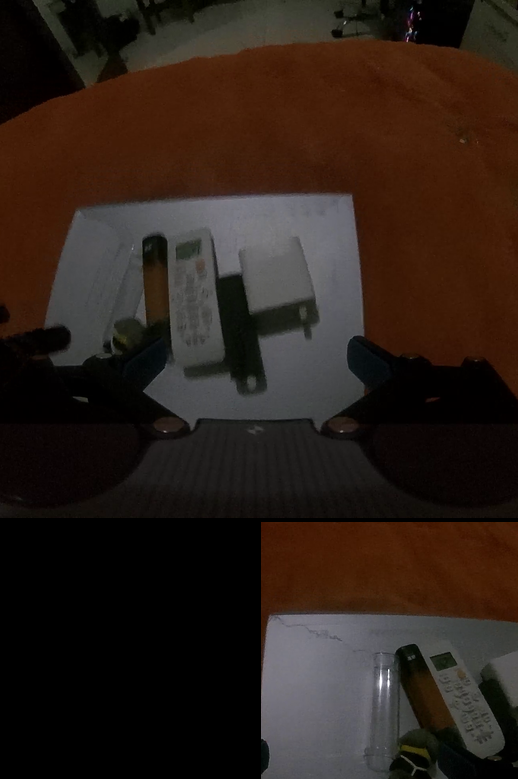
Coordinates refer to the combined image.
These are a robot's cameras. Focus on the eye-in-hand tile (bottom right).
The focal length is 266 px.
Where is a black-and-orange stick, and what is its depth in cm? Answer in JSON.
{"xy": [422, 690], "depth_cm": 24.8}
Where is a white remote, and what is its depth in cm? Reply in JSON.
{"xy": [462, 696], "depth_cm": 25.2}
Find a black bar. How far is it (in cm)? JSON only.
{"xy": [504, 717], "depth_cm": 24.4}
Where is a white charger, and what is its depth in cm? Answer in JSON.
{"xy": [513, 677], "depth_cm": 25.7}
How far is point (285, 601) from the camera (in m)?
0.34
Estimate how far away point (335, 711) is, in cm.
25.2
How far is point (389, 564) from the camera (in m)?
0.39
